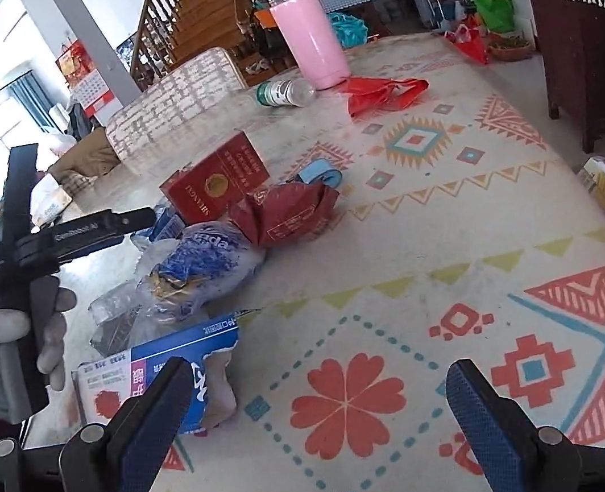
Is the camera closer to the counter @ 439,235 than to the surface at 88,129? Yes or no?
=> yes
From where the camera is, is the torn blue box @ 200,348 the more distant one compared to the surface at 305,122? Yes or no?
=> no
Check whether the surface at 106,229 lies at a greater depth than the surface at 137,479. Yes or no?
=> yes
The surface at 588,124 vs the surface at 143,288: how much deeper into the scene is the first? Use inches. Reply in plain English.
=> My estimate is 32.5 inches.
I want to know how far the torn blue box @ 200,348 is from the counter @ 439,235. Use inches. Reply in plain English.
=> approx 5.7 inches
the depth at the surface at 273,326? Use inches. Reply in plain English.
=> 7.9 inches from the camera.
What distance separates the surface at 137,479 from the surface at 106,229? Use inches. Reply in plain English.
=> Around 8.8 inches, point to point.
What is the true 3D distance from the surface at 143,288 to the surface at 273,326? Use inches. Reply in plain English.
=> That's roughly 3.3 inches.
